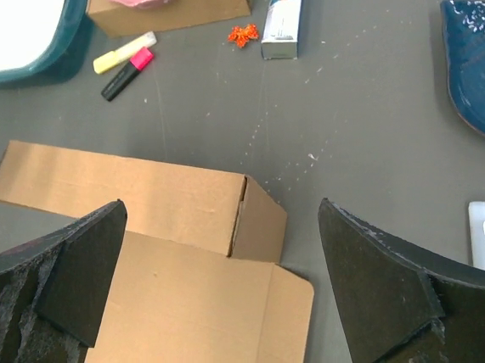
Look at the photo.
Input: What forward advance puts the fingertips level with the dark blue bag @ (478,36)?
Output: 26.3 cm.
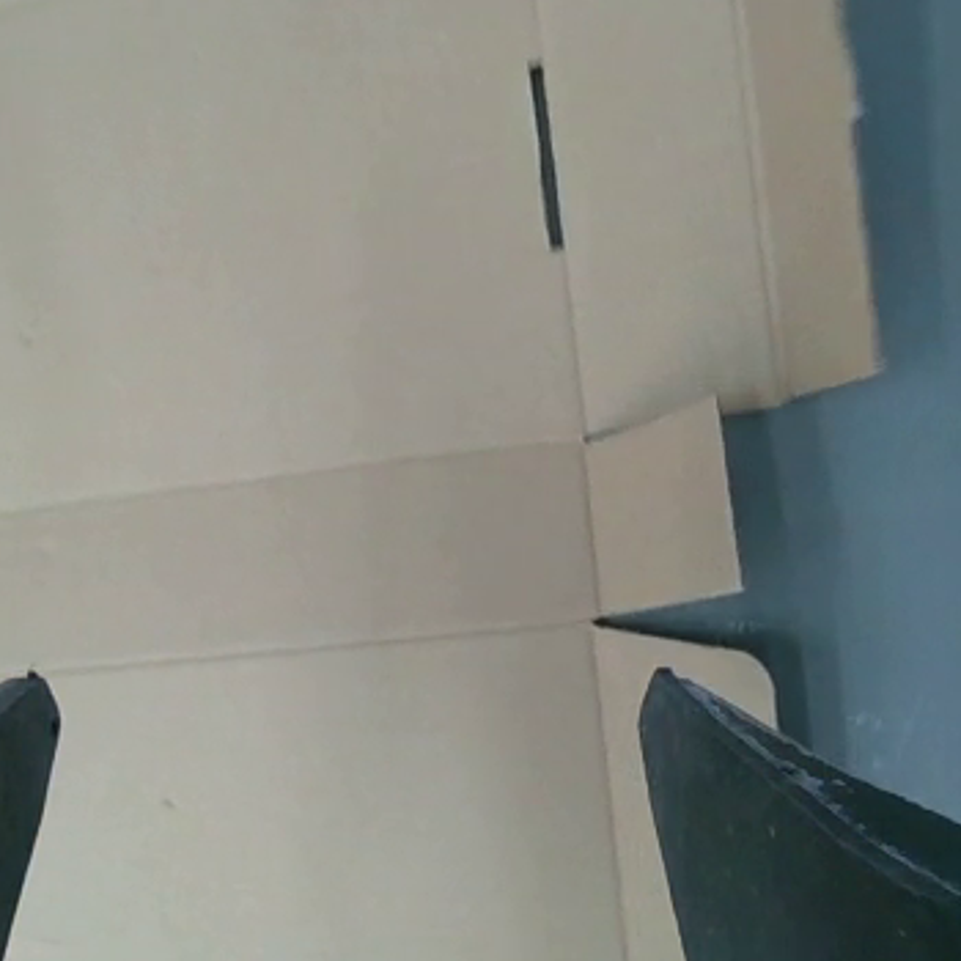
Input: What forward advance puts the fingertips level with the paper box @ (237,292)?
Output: 23.8 cm.
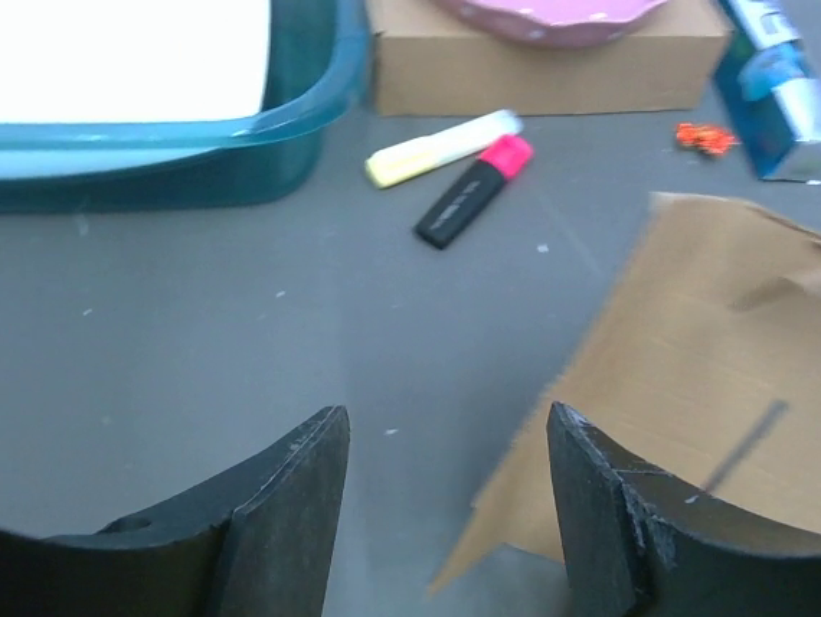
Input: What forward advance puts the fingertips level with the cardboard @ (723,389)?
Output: 4.5 cm.
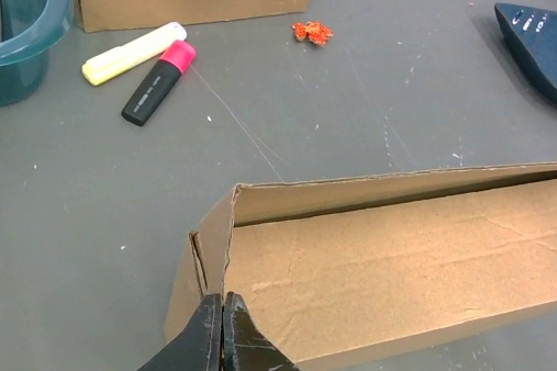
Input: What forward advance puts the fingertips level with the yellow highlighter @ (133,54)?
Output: 33.7 cm.
